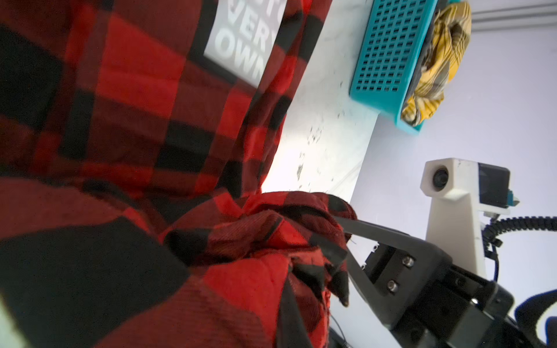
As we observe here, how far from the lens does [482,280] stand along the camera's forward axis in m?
0.129

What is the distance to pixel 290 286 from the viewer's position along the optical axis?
81mm

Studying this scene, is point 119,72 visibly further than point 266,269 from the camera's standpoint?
Yes

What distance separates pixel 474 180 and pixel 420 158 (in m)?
0.497

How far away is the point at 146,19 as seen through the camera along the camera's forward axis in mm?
122

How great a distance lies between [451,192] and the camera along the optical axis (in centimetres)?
15.9

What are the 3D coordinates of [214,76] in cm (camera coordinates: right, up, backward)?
(-5.1, 7.5, -16.5)

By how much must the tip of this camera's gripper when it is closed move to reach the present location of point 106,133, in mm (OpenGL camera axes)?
(-112, 75, -36)

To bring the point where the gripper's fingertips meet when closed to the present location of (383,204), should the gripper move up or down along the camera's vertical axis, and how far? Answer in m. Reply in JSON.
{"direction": "down", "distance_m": 0.048}

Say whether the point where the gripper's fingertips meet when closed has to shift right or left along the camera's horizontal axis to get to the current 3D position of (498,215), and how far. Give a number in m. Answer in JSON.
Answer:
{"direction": "right", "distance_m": 0.174}

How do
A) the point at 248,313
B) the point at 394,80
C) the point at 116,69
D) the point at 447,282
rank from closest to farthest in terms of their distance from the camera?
the point at 248,313, the point at 116,69, the point at 447,282, the point at 394,80

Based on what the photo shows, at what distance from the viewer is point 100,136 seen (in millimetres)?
129

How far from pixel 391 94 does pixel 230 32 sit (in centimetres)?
28.1

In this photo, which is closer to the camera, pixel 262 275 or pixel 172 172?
pixel 262 275

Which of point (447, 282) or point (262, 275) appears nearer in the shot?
point (262, 275)

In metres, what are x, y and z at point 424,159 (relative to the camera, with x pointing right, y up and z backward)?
(0.433, 0.034, -0.566)

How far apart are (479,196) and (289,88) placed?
0.655ft

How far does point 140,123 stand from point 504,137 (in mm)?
727

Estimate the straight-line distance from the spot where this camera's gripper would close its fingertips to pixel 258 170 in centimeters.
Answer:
16.4

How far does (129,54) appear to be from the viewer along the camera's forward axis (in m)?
0.122

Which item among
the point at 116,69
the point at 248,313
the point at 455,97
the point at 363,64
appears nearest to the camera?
the point at 248,313

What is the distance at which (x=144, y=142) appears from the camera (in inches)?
5.78

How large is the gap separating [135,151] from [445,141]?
699 mm

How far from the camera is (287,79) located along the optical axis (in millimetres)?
230

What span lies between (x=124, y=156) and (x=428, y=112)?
2.128 feet

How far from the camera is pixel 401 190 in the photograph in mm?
598

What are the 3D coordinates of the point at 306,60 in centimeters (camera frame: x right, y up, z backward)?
(3.8, 12.7, -23.9)
